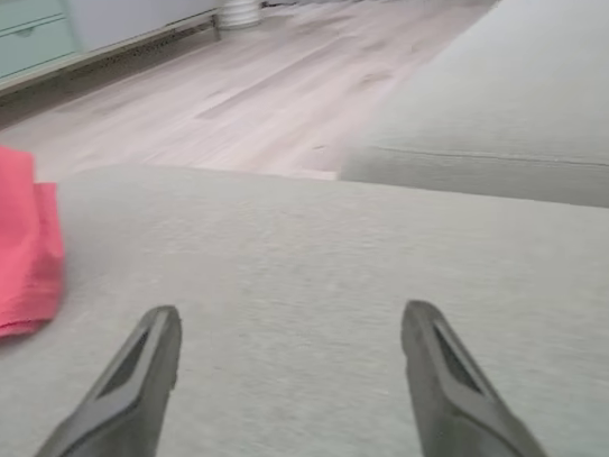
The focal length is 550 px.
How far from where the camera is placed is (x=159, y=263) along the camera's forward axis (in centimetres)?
32.8

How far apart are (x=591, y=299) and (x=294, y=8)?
3.854 meters

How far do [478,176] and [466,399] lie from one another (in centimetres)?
47.4

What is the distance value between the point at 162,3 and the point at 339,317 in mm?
2824

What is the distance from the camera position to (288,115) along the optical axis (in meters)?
1.825

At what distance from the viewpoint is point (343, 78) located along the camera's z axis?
7.043ft

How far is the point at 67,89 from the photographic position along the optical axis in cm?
256.8

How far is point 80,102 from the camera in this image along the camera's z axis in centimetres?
231.5

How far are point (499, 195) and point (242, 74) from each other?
6.600 feet

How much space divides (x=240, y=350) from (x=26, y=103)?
8.400 ft

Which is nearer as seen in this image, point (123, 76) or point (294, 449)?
point (294, 449)

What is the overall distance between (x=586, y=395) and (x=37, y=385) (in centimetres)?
22.9

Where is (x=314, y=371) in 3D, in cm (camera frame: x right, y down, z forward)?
(0.4, 5.9, 22.6)

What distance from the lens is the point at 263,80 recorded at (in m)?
2.269

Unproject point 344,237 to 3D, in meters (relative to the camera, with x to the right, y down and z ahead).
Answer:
(0.024, 0.006, 0.331)

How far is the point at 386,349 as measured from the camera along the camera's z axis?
9.10 inches

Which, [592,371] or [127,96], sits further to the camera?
[127,96]

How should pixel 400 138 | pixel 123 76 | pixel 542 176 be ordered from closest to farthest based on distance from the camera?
pixel 542 176
pixel 400 138
pixel 123 76

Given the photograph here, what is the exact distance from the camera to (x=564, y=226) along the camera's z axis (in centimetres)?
31.9

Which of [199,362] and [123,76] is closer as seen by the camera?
[199,362]

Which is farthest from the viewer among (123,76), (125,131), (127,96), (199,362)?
(123,76)

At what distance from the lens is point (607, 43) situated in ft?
2.236

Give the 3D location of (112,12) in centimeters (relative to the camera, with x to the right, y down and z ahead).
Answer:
(-84.3, -94.1, 247.9)
